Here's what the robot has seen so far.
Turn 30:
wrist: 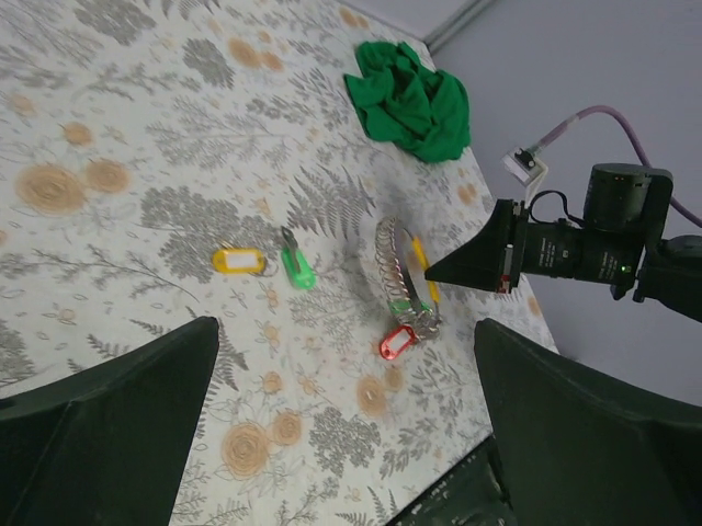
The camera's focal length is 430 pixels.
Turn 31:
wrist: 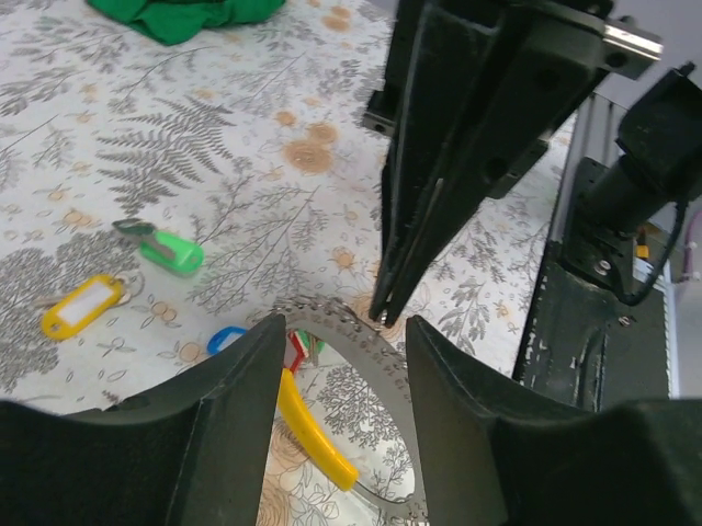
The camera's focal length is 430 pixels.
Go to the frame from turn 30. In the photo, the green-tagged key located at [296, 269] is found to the left of the gripper.
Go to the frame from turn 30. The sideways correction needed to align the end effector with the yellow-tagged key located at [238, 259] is 98 millimeters left.
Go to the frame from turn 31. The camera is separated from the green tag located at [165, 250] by 284 millimeters.
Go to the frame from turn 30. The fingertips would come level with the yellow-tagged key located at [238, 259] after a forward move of 168 millimeters.
